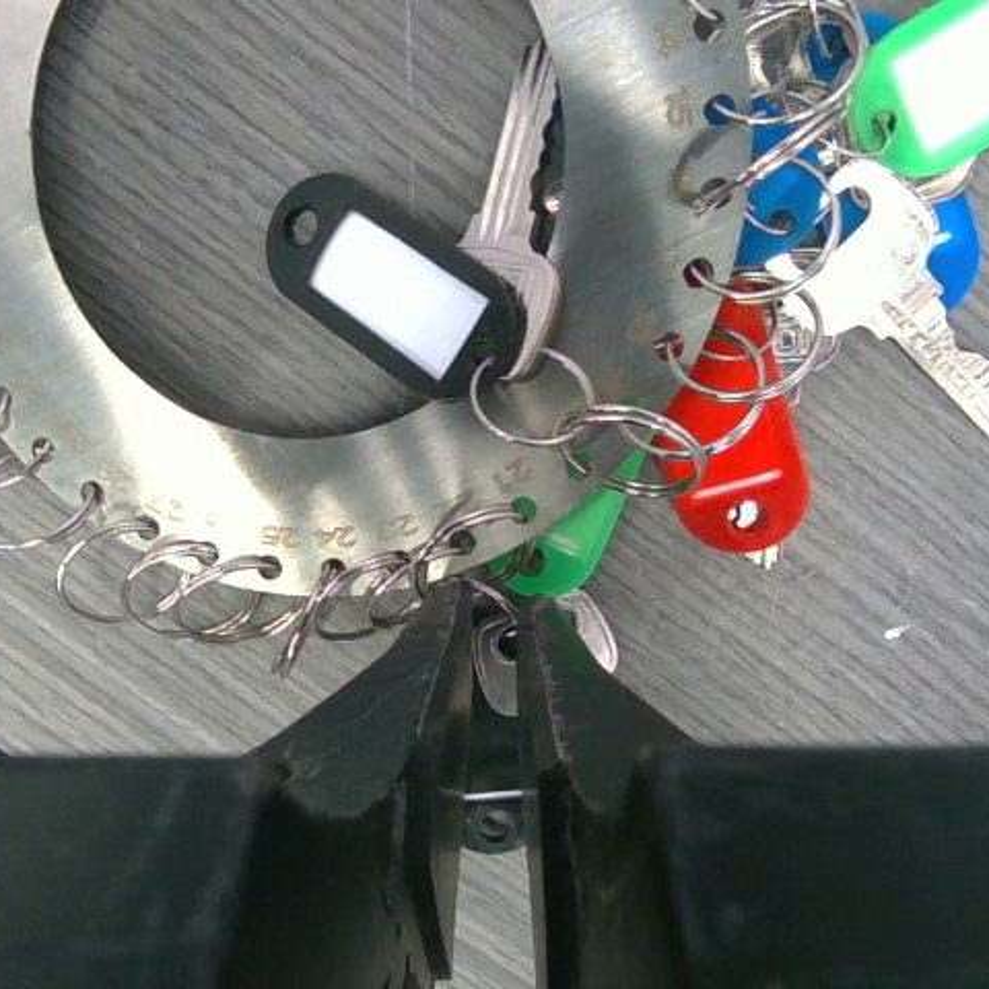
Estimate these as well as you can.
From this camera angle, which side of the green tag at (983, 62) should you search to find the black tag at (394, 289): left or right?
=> Left
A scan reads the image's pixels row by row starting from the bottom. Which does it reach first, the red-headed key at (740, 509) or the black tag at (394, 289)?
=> The red-headed key
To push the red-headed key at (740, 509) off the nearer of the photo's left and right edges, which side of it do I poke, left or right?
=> Left
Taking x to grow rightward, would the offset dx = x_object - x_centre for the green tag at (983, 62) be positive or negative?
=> Positive
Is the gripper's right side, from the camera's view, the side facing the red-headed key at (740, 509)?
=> Yes
